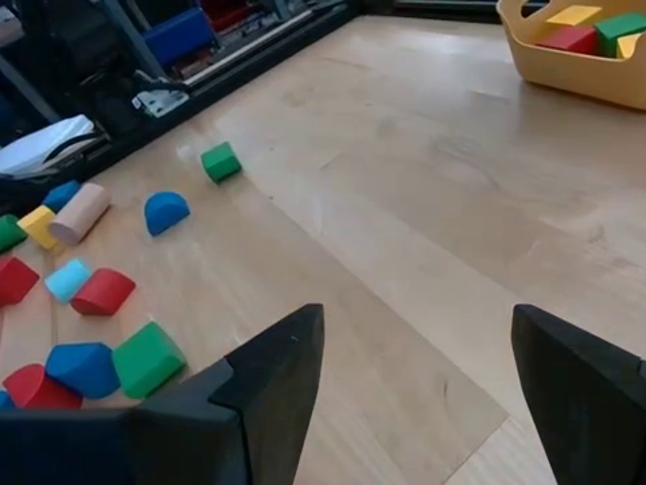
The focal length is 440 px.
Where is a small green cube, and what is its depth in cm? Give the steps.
Pixel: (220, 160)
Opposite edges: (205, 171), (234, 154)
Span in pixels = sqrt((234 - 205)^2 + (171 - 154)^2) = 34 px
True span ≈ 3.0 cm
Distance from the camera = focal length * true span / span in pixels = 440 * 3.0 / 34 = 38.8 cm
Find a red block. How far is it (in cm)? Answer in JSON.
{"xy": [7, 278], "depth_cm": 37.4}
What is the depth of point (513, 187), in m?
0.270
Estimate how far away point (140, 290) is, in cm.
33.0
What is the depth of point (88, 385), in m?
0.252
